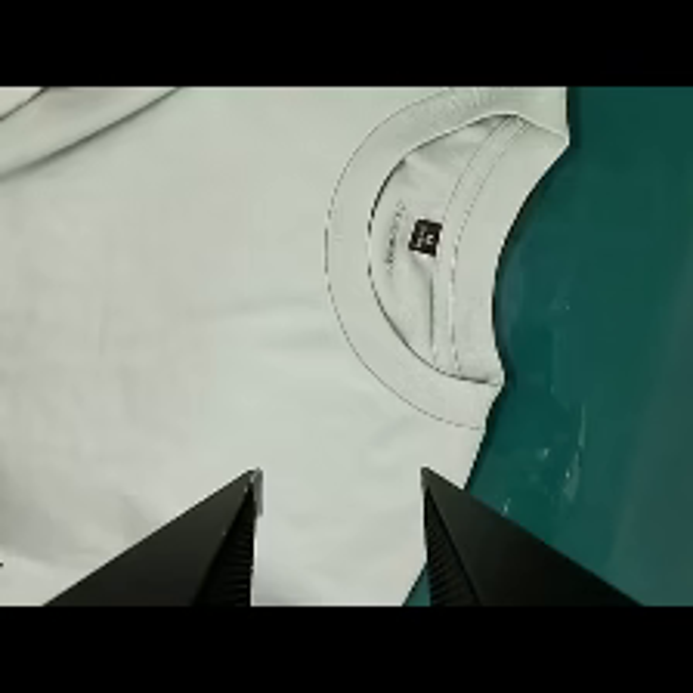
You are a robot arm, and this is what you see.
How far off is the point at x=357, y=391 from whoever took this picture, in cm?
40.7 cm.
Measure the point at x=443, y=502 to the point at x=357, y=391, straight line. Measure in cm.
Roughly 25.6 cm in a straight line.
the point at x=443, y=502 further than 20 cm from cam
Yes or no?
no
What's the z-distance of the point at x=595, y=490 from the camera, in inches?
About 15.0 in from the camera.
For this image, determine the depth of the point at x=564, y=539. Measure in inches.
Looks like 15.3 in.
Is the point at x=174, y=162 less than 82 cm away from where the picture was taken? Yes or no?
yes
